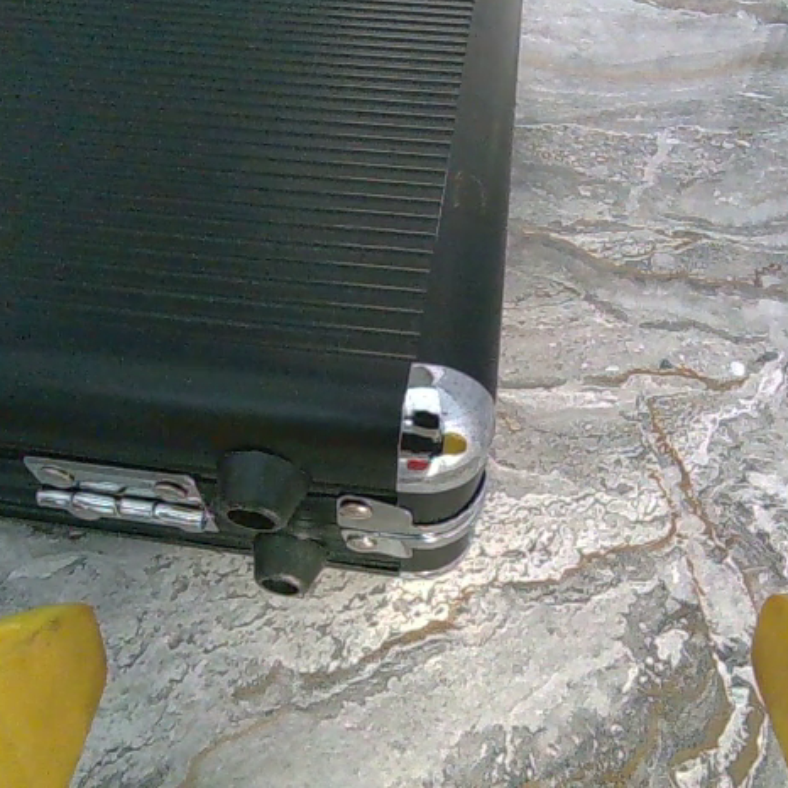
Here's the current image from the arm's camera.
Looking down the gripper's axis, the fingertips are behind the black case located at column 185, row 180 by 61 millimeters.
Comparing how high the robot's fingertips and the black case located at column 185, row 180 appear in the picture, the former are lower.
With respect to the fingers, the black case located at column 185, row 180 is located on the left.
